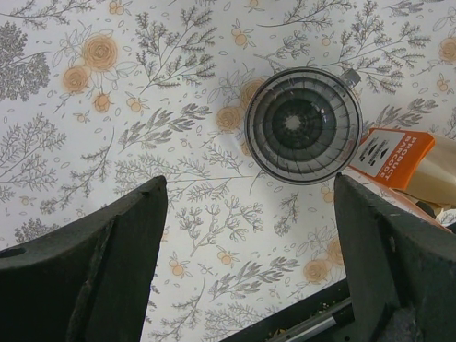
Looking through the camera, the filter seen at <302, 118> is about 38.6 cm away.
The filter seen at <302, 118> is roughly 10.4 cm across.
